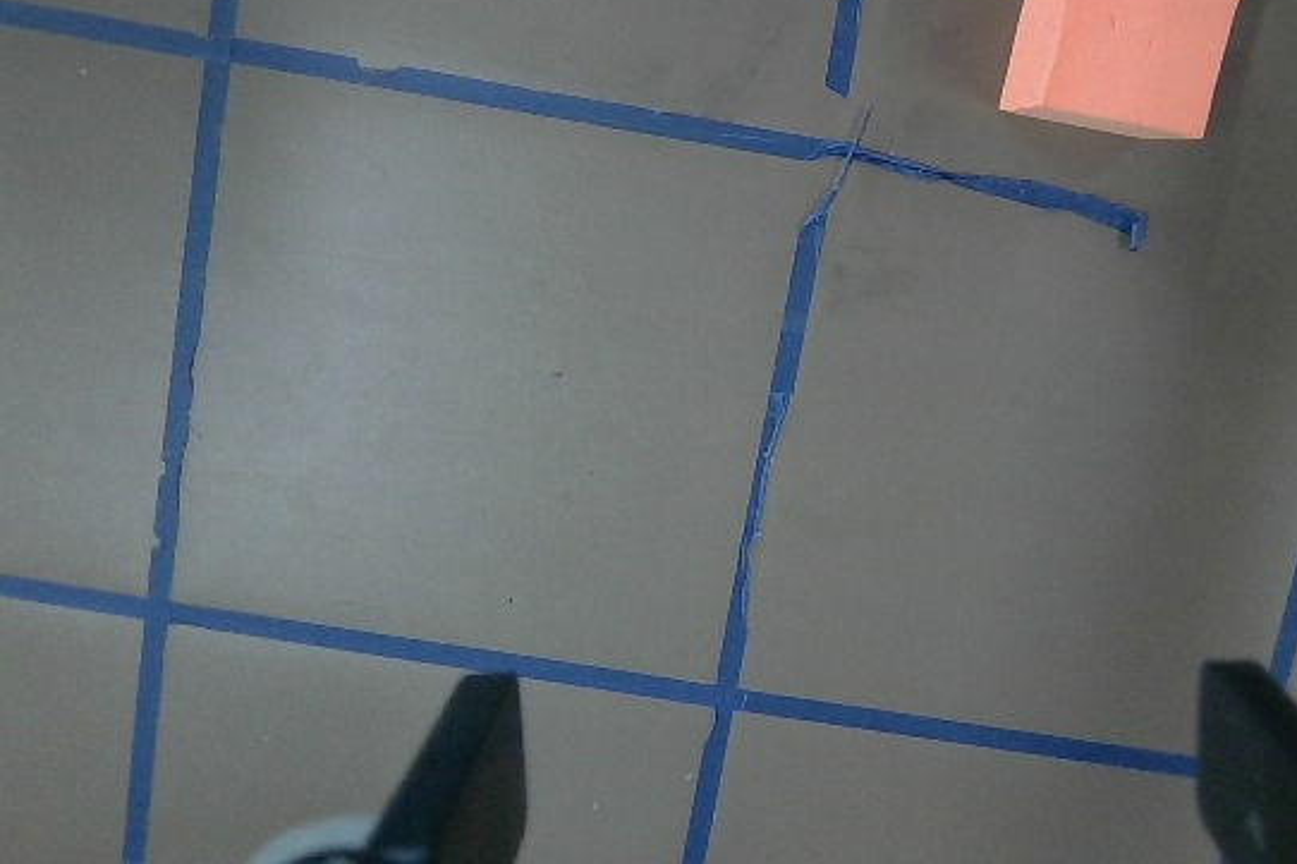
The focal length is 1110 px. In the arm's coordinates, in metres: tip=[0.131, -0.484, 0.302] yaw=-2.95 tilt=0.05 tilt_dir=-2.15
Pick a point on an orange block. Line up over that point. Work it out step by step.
Orange block: pixel (1121, 41)
Spot straight below the gripper: (783, 380)
Error right in the picture ≈ 0.117 m
Error up in the picture ≈ 0.127 m
Picture right, in the arm's axes = (cos(yaw), sin(yaw)) = (cos(-2.95), sin(-2.95)) = (-0.982, -0.190)
Picture up, in the arm's axes = (-sin(yaw), cos(yaw)) = (0.190, -0.982)
Move = error right · picture right + error up · picture up = 0.117 · (-0.982, -0.190) + 0.127 · (0.190, -0.982) = (-0.091, -0.147) m
Target = tip + move = (0.131, -0.484) + (-0.091, -0.147) = (0.040, -0.631) m
Distance to move = √((-0.091)² + (-0.147)²) = 0.173 m
Lined up before moving (within 0.02 m)? 0.173 ≥ 0.02, so no
